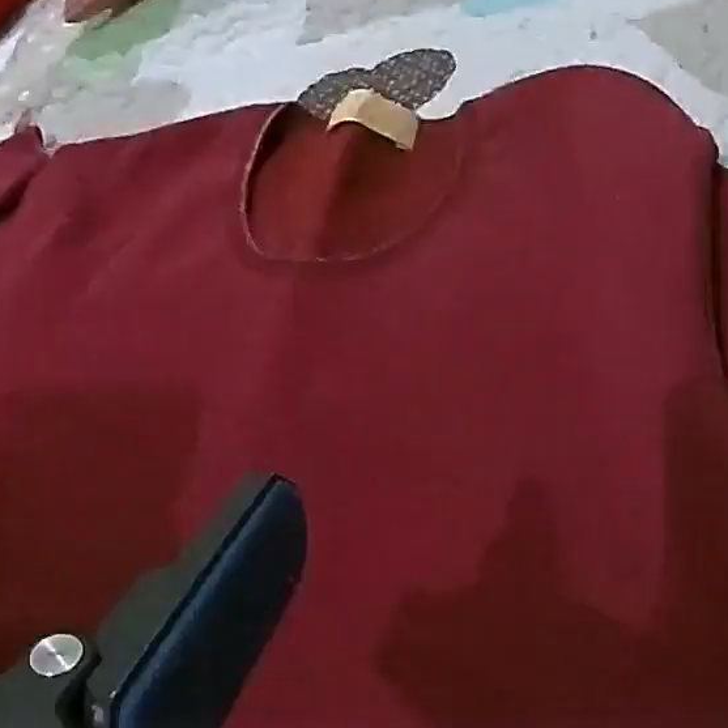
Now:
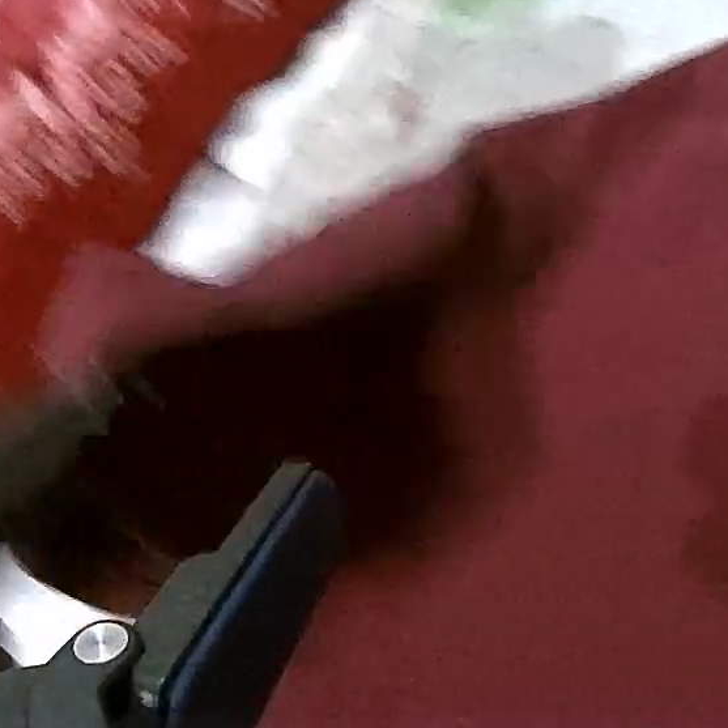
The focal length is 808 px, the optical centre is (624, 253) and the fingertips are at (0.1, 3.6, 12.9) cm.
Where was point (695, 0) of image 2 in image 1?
[246, 79]
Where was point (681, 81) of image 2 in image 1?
[210, 131]
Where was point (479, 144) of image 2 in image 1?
[60, 153]
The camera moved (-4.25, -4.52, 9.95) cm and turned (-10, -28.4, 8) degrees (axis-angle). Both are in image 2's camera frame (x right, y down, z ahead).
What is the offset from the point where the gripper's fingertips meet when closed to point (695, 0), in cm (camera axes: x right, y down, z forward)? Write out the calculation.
Same point in image 1: (246, 79)
Lens distortion: too large to triangulate
Estimated depth ≈ 31.6 cm
Right of the camera ≈ 2.9 cm
Down from the camera ≈ -10.3 cm
Offset = (right, down, depth) - fingertips = (2.9, -10.3, 31.6) - (0.1, 3.6, 12.9) = (2.8, -13.9, 18.7) cm
Between the fingers? no
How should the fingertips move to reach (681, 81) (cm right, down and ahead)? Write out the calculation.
Same point in image 1: (210, 131)
Lens distortion: too large to triangulate
Estimated depth ≈ 26.3 cm
Right of the camera = (x - centre x) × depth / focal length = (681 - 624) × 26.3 / 808 = 1.9 cm
Down from the camera = (y - centre y) × depth / focal length = (81 - 253) × 26.3 / 808 = -5.6 cm
Offset = (right, down, depth) - fingertips = (1.9, -5.6, 26.3) - (0.1, 3.6, 12.9) = (1.8, -9.2, 13.4) cm
Between the fingers? no
